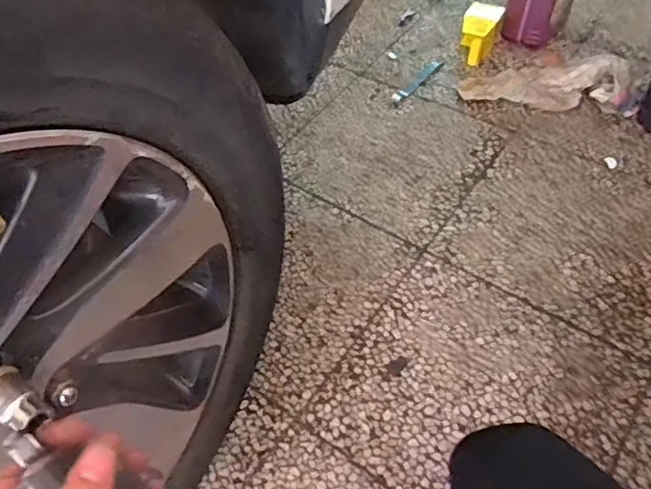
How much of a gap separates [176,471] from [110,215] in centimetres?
30.5

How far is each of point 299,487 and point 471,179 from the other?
665 millimetres

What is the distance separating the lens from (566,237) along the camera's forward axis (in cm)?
109.1

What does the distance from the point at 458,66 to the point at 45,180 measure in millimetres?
1222

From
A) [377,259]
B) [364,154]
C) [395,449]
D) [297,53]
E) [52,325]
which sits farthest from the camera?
[364,154]

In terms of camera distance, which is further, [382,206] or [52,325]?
[382,206]

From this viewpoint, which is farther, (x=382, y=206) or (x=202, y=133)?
(x=382, y=206)

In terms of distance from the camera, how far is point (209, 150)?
0.421m

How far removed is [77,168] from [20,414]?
15.6 centimetres

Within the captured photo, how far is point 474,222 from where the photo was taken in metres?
1.107

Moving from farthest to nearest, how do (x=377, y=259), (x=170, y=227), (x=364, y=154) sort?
(x=364, y=154)
(x=377, y=259)
(x=170, y=227)

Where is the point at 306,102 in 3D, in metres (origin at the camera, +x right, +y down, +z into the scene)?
(-0.047, -0.321, 1.306)

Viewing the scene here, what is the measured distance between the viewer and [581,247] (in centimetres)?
107.7

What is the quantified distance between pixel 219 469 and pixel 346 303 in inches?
13.24

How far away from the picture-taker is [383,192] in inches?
45.64

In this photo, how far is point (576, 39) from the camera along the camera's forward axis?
4.681 ft

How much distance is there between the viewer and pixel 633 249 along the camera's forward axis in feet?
3.530

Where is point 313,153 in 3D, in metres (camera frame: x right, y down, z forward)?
(-0.030, -0.191, 1.222)

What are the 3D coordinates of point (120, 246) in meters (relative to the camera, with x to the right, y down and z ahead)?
(-0.155, 0.001, 0.425)

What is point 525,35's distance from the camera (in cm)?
139.5

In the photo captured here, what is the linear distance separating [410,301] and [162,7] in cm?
75.4

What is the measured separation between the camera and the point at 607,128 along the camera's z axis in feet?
4.155

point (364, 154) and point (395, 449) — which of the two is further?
point (364, 154)
